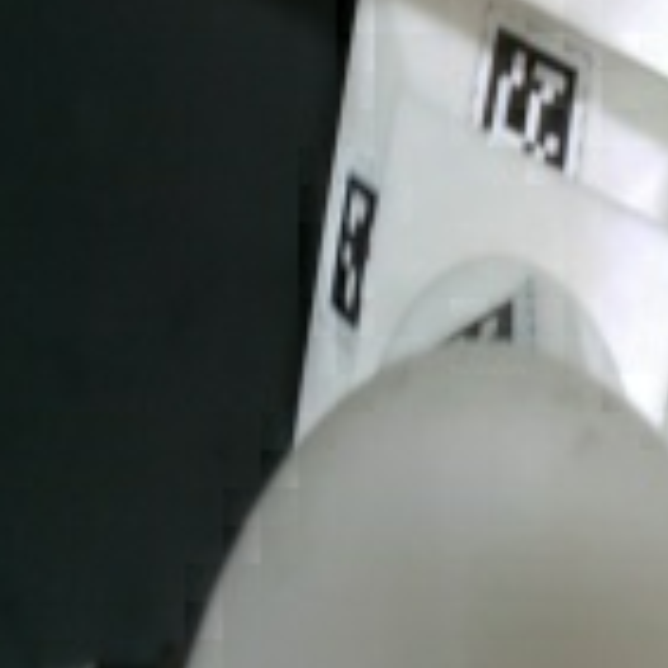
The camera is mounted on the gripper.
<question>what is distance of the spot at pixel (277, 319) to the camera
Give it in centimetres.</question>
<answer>Close to 20.5 cm.</answer>
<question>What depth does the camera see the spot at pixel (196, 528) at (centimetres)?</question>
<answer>The camera is 21.7 cm from the spot at pixel (196, 528).</answer>
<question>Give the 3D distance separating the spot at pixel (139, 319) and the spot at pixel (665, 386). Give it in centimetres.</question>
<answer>Straight line: 13.9 cm.</answer>
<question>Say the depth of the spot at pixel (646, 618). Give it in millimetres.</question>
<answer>63 mm, roughly.</answer>
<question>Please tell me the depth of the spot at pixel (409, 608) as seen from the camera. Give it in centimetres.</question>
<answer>Estimated at 6.6 cm.</answer>
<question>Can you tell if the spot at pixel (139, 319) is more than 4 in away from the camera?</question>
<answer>yes</answer>
